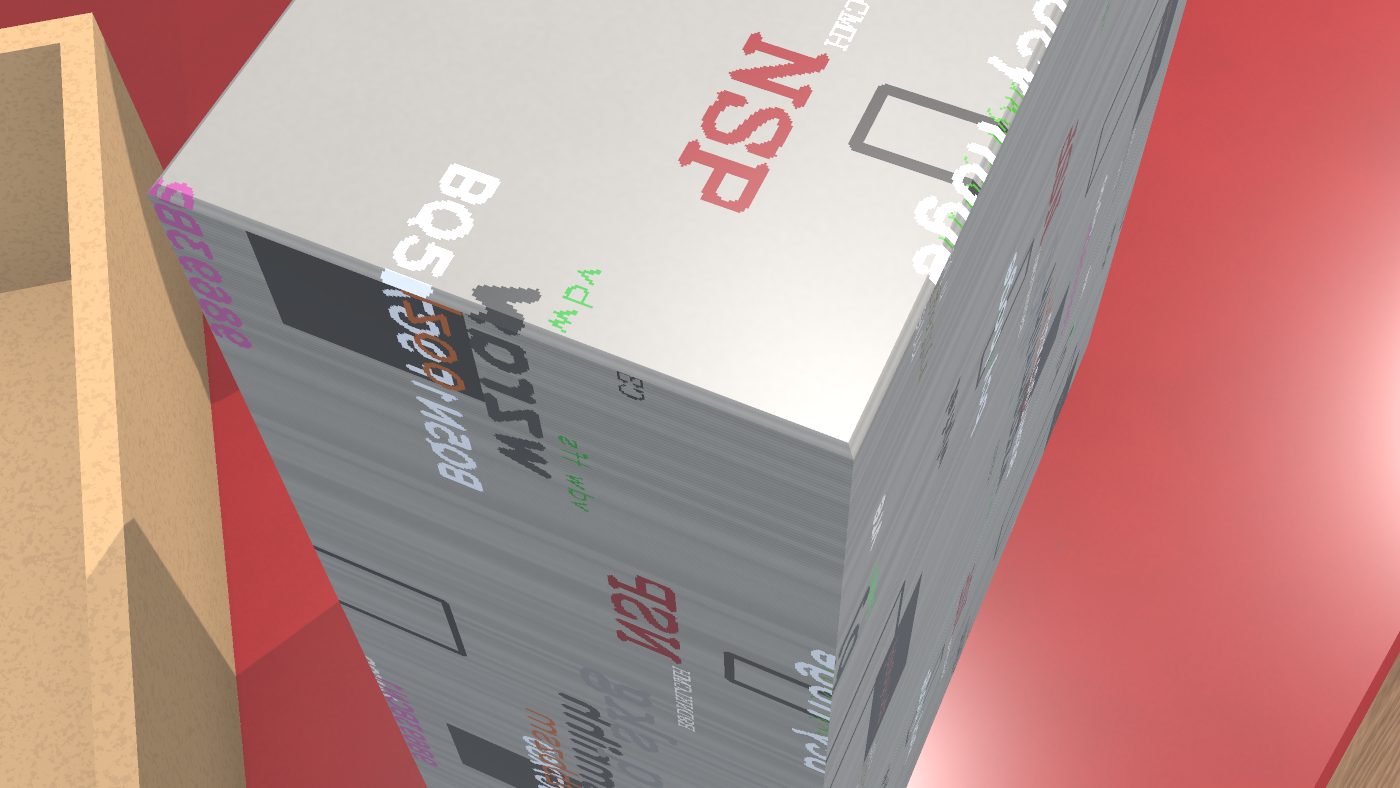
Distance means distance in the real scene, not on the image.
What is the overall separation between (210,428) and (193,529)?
0.143 feet

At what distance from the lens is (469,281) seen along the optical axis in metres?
0.145

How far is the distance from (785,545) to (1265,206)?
289mm

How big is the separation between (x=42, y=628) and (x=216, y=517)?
0.040 metres

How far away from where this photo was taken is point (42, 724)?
351mm

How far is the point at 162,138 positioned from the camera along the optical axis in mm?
430

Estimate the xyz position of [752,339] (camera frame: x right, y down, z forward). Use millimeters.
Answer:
(4, -4, 141)

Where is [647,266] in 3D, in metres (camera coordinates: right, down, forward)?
(-0.004, -0.010, 0.145)

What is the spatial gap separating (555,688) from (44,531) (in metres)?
0.199

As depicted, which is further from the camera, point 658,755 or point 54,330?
point 54,330

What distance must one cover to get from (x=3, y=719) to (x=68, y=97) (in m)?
0.120

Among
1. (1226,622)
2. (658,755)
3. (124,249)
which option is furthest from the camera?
(1226,622)

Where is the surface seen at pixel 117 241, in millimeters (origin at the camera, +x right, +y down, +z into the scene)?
(-106, -28, 331)

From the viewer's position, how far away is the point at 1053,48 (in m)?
0.161

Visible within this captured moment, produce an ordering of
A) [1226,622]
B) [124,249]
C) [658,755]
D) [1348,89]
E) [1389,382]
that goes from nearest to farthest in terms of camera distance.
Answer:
[658,755] → [124,249] → [1226,622] → [1389,382] → [1348,89]

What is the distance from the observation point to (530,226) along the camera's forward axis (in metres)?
0.147

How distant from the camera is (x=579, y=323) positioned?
14.2cm

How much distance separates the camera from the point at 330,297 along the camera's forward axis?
152 mm

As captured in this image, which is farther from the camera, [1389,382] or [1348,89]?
[1348,89]

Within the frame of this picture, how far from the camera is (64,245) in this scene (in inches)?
15.56

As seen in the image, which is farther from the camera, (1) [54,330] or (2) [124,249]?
(1) [54,330]

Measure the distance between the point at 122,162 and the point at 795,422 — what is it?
0.247 metres

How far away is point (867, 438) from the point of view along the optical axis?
139 mm
